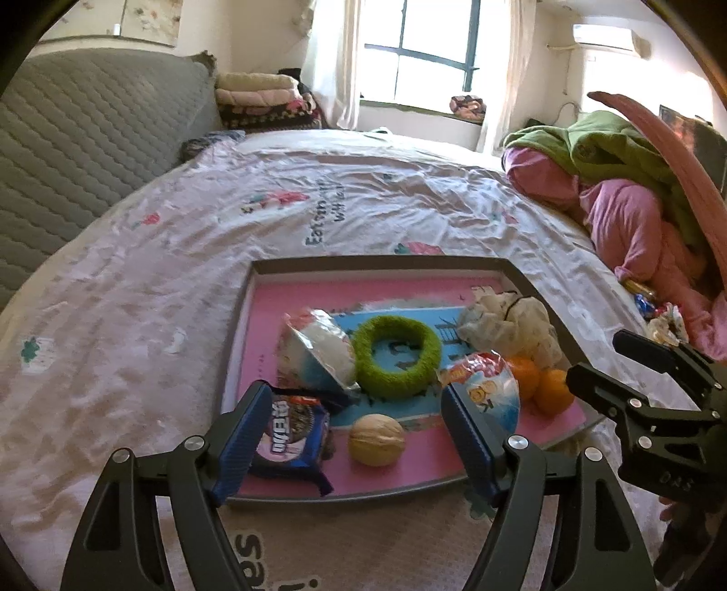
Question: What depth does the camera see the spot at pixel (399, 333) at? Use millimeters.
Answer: about 234 millimeters

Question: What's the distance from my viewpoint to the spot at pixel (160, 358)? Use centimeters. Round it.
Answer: about 20 centimeters

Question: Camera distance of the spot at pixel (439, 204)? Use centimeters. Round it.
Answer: about 51 centimeters

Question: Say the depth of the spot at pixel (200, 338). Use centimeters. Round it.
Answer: about 22 centimeters

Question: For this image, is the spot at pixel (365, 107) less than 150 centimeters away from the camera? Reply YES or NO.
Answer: NO

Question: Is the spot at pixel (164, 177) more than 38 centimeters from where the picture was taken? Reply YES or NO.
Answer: YES

